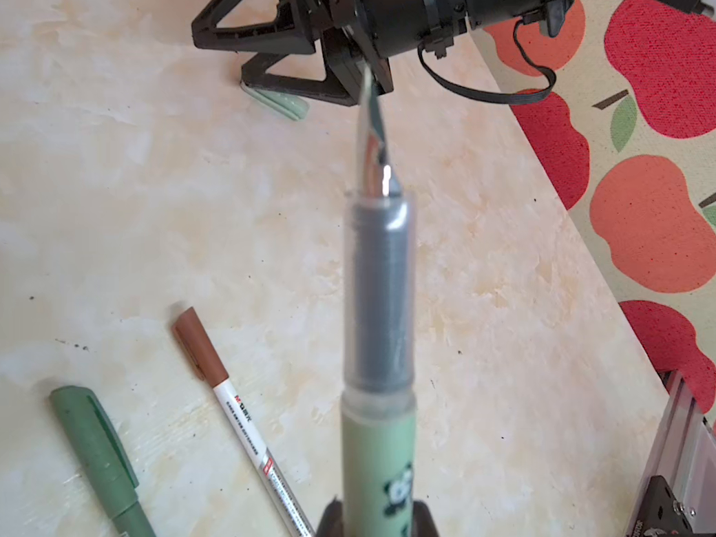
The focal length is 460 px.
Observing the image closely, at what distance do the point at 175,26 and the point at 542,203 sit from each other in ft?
1.500

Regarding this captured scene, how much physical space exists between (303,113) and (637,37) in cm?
47.5

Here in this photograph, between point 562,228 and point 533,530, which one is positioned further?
point 562,228

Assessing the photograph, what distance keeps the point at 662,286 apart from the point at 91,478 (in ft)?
2.290

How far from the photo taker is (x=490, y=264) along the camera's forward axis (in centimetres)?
46.9

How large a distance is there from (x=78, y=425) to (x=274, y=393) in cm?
10.2

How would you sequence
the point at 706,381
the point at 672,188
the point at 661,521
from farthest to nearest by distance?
the point at 706,381 > the point at 672,188 > the point at 661,521

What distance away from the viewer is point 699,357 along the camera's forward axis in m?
0.633

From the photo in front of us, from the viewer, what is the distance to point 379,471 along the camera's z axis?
7.0 cm

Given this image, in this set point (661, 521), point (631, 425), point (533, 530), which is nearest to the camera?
point (533, 530)

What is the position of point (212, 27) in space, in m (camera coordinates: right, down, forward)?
(-0.083, -0.130, 0.266)

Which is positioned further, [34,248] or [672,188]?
[672,188]

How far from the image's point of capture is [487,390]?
395mm

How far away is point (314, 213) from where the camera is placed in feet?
1.154

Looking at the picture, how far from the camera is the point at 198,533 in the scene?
23.2cm

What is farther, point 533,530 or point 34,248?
point 533,530

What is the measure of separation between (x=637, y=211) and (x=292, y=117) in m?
0.515

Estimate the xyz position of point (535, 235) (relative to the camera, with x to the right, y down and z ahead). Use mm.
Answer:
(214, -37, 547)

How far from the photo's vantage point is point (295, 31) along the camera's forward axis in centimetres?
24.0

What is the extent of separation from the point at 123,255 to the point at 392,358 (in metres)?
0.235

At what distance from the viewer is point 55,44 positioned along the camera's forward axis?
0.279 m

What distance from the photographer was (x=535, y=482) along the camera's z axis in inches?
15.31

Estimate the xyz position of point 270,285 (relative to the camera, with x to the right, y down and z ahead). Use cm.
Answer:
(-5.7, 1.0, 30.6)
